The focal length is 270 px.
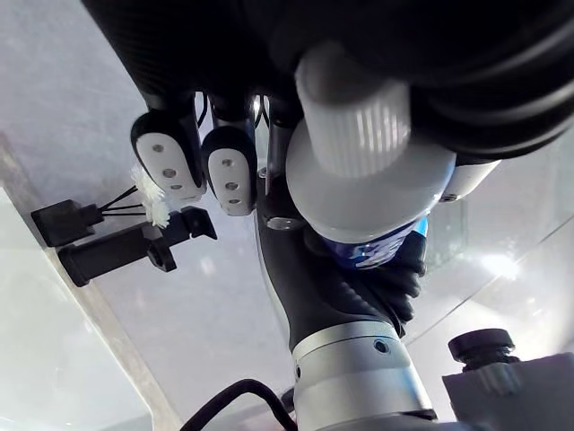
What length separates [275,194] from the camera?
115 mm

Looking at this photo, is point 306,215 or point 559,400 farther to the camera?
point 559,400

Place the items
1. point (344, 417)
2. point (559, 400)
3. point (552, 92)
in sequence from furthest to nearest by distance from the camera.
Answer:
1. point (559, 400)
2. point (344, 417)
3. point (552, 92)

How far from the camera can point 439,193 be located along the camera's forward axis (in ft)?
0.26

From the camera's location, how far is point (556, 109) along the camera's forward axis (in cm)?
4.1

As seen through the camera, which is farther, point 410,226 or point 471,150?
point 410,226

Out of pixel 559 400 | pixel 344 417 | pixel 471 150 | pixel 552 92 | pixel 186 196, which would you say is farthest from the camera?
pixel 559 400

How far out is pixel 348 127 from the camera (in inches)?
2.30

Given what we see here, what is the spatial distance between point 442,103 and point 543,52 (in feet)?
0.05

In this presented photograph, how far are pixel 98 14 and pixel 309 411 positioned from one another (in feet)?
0.41

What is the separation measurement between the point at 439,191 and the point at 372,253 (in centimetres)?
4.3

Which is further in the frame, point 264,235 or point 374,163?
point 264,235

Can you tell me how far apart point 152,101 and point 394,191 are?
72 mm

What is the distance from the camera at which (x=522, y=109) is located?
1.65 inches

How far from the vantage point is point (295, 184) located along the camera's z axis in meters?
0.09

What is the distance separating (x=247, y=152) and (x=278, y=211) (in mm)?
32

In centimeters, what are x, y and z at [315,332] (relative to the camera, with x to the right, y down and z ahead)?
(0.8, 4.3, 10.8)

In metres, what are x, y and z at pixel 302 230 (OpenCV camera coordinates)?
(0.004, 0.003, 0.133)

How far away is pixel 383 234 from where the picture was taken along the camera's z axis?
3.71 inches

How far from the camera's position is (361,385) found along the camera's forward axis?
0.302 feet

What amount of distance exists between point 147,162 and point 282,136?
0.05m

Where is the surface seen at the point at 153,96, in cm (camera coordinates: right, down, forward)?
(-3.8, -3.4, 7.4)

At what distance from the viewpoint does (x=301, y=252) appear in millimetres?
115
